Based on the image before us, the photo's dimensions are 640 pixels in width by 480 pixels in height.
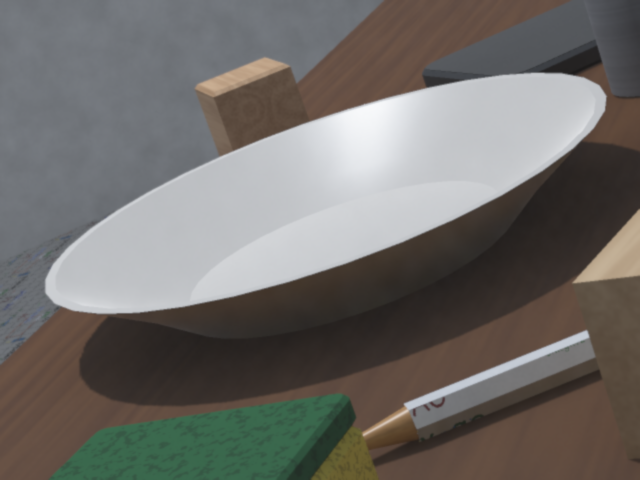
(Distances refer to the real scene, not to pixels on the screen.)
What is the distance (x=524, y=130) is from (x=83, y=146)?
3636 mm

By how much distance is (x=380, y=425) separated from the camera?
0.372 metres

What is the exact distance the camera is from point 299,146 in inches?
22.71

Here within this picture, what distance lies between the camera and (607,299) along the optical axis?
0.323 metres

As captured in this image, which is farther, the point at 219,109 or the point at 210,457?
the point at 219,109

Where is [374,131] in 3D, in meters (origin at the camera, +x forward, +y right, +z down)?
(0.571, 0.017, -0.034)

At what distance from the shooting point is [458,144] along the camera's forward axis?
548 mm

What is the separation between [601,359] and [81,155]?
3.832 meters

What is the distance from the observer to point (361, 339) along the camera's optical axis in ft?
1.464

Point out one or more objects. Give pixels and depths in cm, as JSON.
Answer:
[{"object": "plate", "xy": [331, 210], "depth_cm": 55.2}]

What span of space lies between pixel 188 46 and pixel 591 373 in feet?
12.641

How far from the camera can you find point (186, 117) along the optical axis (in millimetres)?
4204

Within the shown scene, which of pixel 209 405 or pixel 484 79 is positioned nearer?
pixel 209 405

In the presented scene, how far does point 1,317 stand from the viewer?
360.8cm

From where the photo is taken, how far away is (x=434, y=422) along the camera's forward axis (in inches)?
14.60

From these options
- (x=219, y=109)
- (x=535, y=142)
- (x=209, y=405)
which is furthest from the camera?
(x=219, y=109)

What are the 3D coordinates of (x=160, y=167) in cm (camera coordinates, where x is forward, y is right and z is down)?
(419.2, -37.1, -16.8)

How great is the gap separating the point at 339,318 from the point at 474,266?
3.8cm
